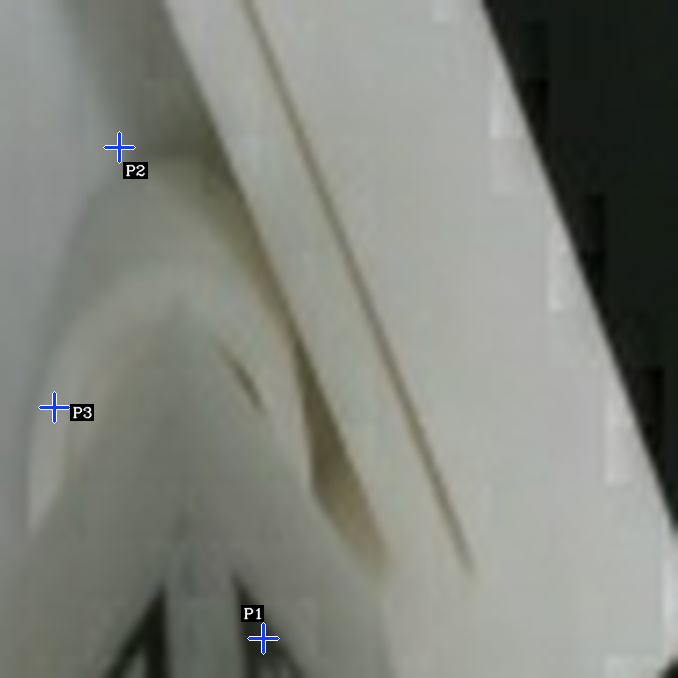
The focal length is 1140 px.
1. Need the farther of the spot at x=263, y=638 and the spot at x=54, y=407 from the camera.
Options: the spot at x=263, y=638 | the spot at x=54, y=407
the spot at x=54, y=407
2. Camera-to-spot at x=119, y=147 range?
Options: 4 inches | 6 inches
6 inches
